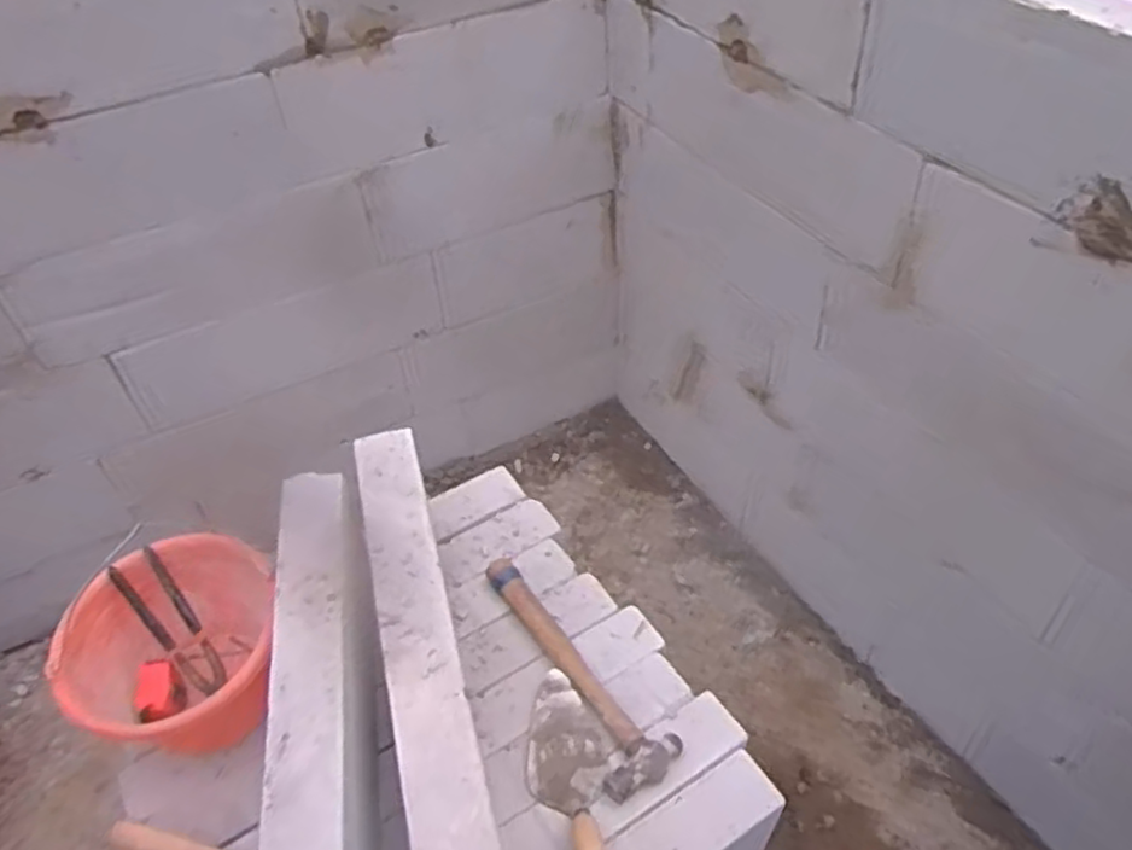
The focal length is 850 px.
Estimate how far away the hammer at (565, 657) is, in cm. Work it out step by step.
Opposite edges: (486, 575), (668, 768)
Real span parallel to the image plane ≈ 32.2 cm
Span in the image = √((668 - 486)² + (768 - 575)²) = 265 px
Distance = focal length · real span / span in the image = 850 · 32.2 / 265 = 103.3 cm
